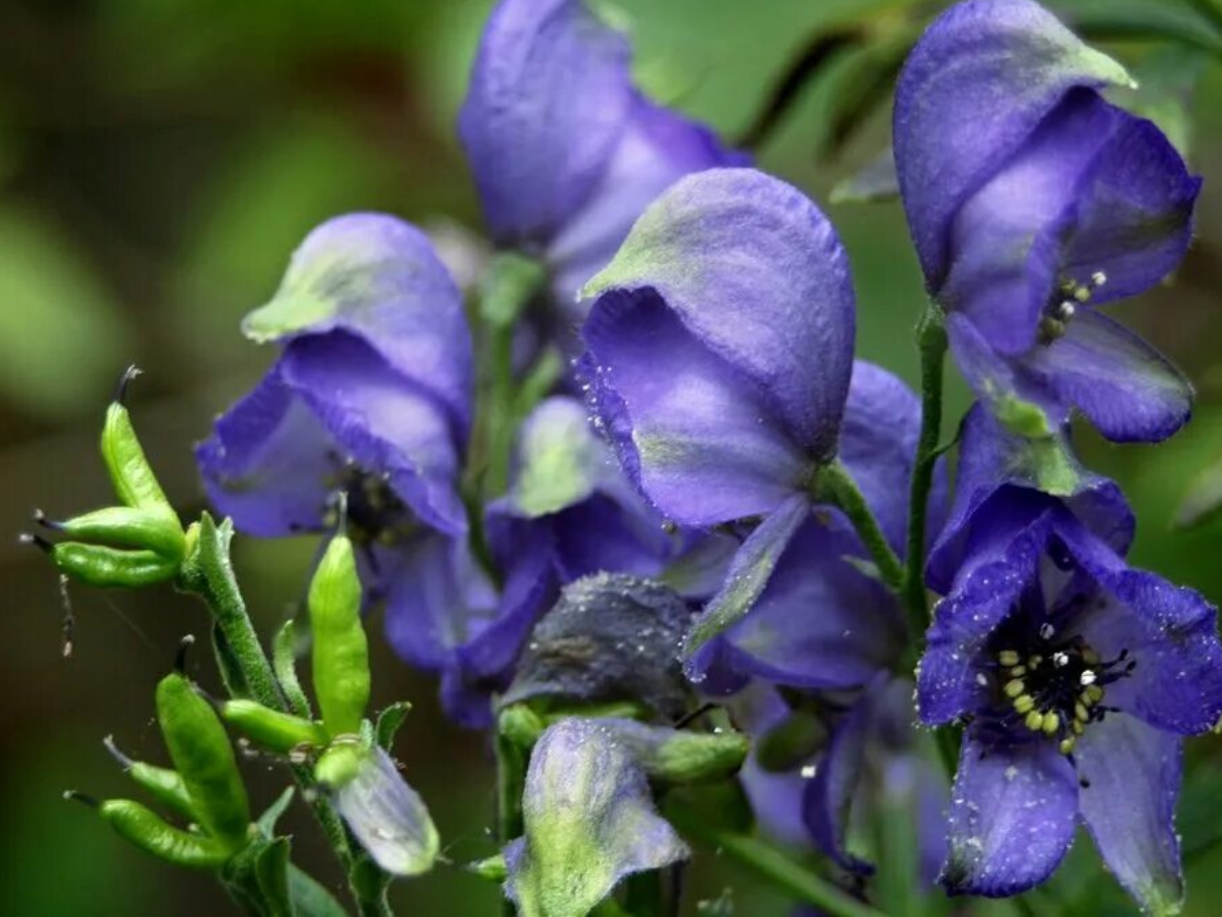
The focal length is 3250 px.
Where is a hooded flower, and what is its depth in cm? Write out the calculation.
Position in the image: (724, 362)
Edges: (699, 672), (724, 170)
Apparent size = √((724 - 699)² + (672 - 170)²) = 503 px
Real size ≈ 3.6 cm
Depth = focal length × real size / apparent size = 3250 × 3.6 / 503 = 23.3 cm
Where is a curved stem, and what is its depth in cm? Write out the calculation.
Position in the image: (925, 466)
Edges: (912, 646), (935, 304)
Apparent size = √((935 - 912)² + (646 - 304)²) = 343 px
Real size ≈ 2.4 cm
Depth = focal length × real size / apparent size = 3250 × 2.4 / 343 = 22.7 cm
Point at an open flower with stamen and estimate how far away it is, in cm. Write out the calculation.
Position in the image: (1059, 679)
Edges: (985, 412), (1133, 895)
Apparent size = √((1133 - 985)² + (895 - 412)²) = 505 px
Real size ≈ 3.6 cm
Depth = focal length × real size / apparent size = 3250 × 3.6 / 505 = 23.2 cm
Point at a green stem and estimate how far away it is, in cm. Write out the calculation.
Position in the image: (267, 693)
Edges: (197, 524), (378, 916)
Apparent size = √((378 - 197)² + (916 - 524)²) = 432 px
Real size ≈ 2.9 cm
Depth = focal length × real size / apparent size = 3250 × 2.9 / 432 = 21.8 cm
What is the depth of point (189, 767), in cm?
22.0
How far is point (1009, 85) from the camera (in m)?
0.232
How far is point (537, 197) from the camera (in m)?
0.293
